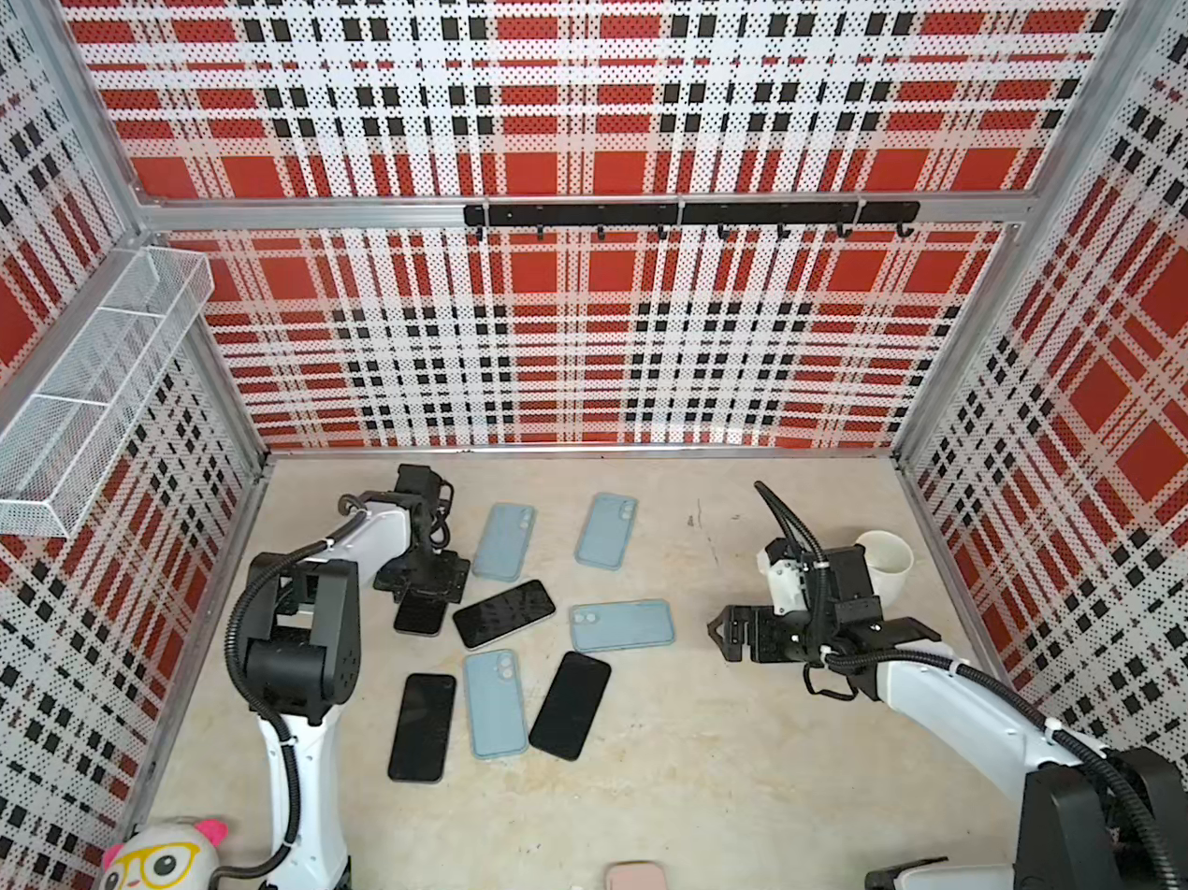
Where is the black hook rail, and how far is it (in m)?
(847, 215), 0.896 m
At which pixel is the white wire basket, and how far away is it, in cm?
(163, 315), 80.7 cm
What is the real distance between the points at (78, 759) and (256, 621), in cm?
42.9
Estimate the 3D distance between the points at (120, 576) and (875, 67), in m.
1.12
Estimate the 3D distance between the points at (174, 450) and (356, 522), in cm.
50.9
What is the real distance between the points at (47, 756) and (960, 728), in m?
0.92
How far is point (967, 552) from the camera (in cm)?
110.4
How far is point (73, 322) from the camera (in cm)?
78.9
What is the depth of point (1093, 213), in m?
0.84
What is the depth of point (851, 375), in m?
1.16
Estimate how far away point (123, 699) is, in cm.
89.7
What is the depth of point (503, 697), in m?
0.94
